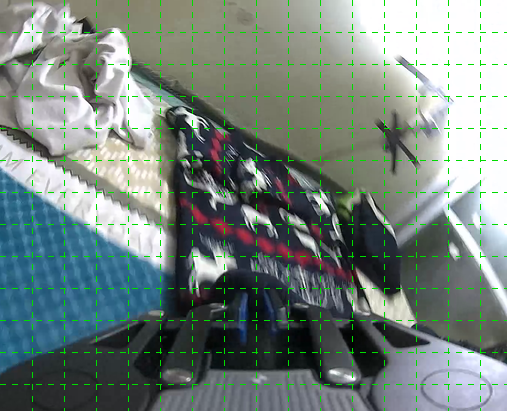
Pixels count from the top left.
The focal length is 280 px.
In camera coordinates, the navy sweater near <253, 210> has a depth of 37.4 cm.
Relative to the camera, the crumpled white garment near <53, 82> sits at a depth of 19.4 cm.
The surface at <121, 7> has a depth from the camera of 39.5 cm.
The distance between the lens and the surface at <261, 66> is 52.8 cm.
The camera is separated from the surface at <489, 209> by 61.3 cm.
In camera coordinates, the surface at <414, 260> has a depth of 76.6 cm.
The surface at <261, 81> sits 54.9 cm from the camera.
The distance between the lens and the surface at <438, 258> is 70.0 cm.
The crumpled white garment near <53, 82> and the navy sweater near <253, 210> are 28.6 cm apart.
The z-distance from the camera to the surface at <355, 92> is 58.5 cm.
